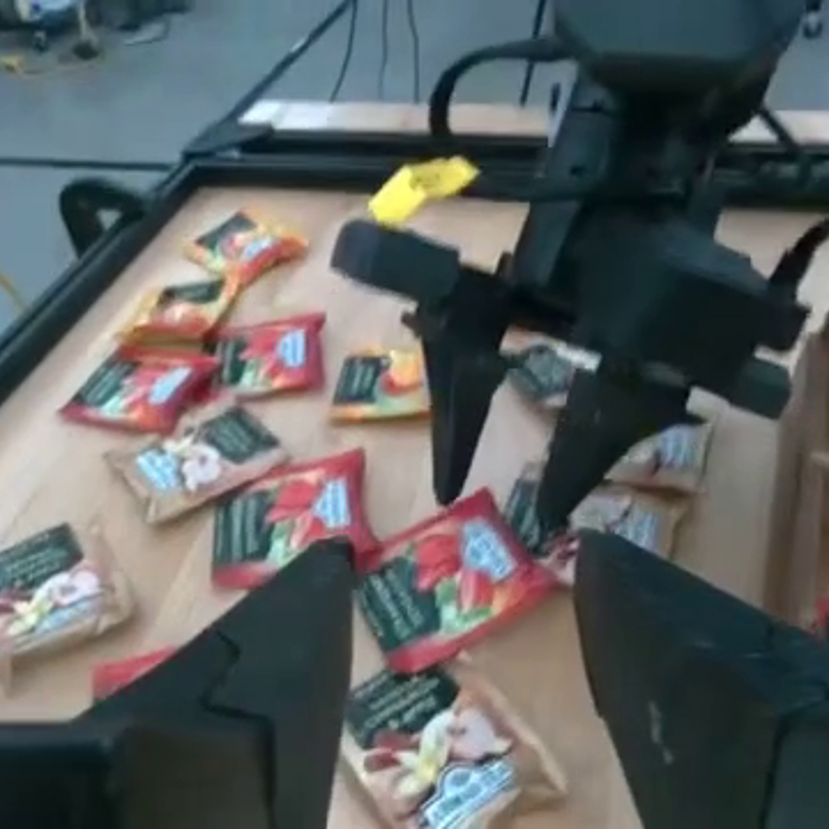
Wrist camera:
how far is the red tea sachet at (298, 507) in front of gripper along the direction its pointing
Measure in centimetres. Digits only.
21.9
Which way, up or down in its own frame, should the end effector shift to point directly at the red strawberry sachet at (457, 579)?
down
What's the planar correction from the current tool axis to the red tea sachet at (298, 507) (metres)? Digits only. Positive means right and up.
[-0.053, -0.102]
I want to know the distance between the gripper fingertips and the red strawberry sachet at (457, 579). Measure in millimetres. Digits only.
206
